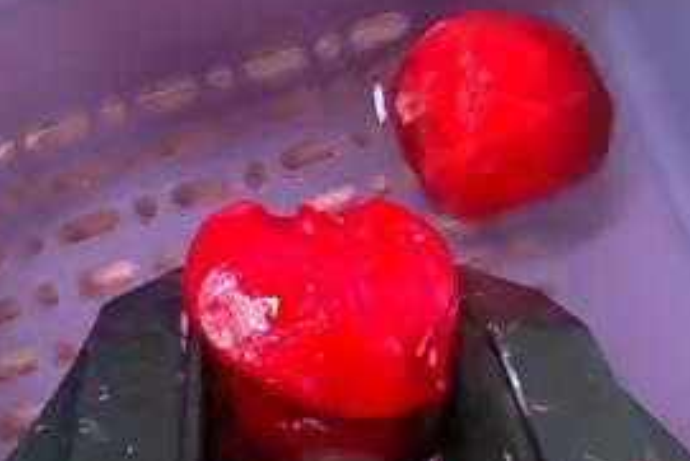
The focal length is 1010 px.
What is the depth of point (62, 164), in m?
0.14
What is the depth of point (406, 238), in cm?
8.3
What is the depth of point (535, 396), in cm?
7.0
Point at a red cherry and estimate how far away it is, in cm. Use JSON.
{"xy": [502, 105], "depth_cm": 13.2}
